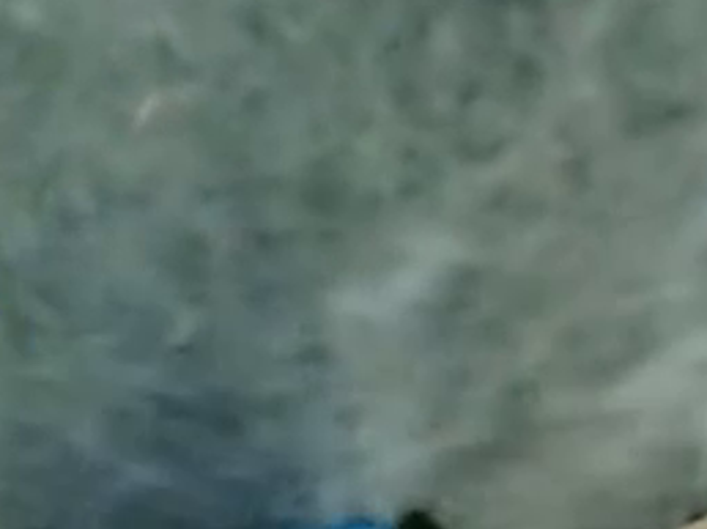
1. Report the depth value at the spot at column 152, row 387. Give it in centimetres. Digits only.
10.9
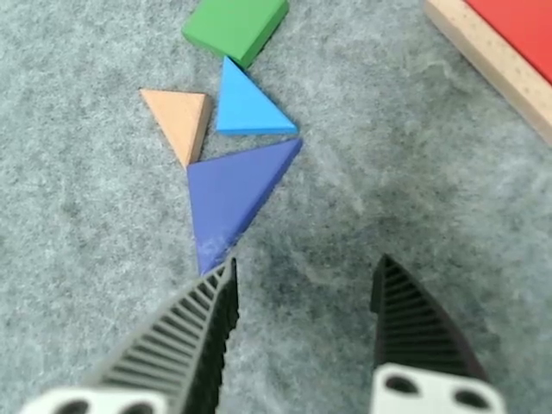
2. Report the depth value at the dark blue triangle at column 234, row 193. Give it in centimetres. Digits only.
13.5
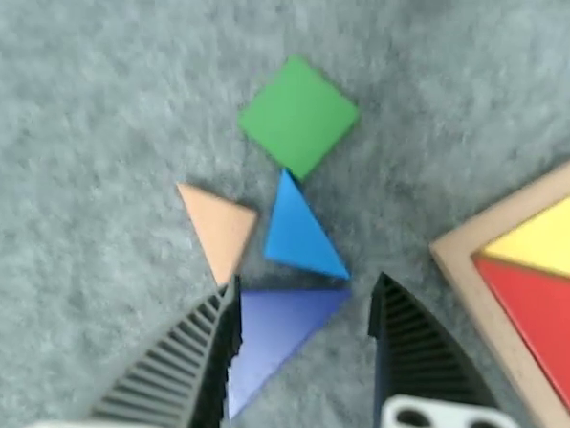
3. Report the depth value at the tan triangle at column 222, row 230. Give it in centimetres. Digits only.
15.1
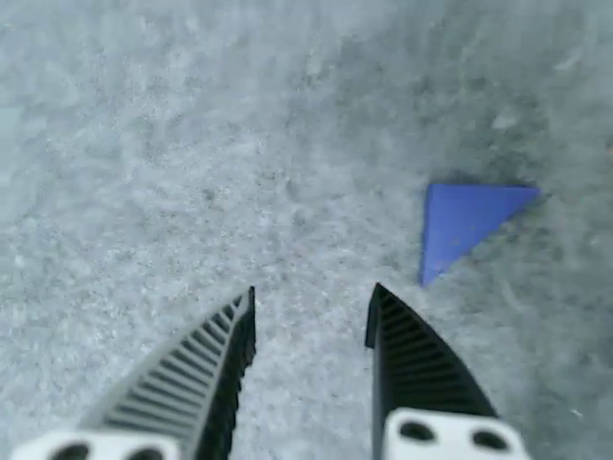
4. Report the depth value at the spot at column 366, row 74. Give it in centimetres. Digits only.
19.4
